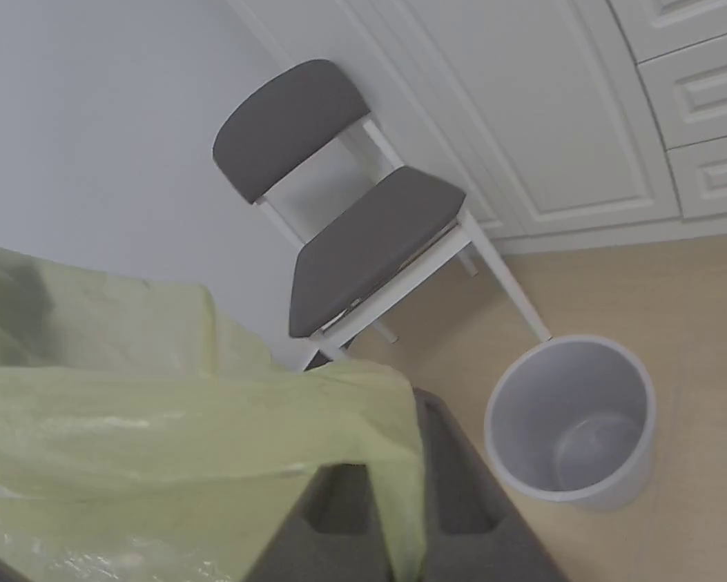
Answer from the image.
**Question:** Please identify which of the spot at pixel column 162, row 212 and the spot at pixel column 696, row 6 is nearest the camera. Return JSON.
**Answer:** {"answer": "spot at pixel column 696, row 6"}

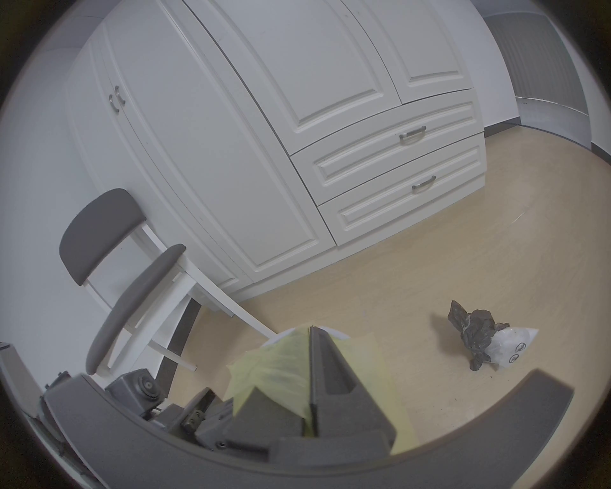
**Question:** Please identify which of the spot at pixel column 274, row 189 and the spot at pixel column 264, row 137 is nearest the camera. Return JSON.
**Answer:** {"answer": "spot at pixel column 264, row 137"}

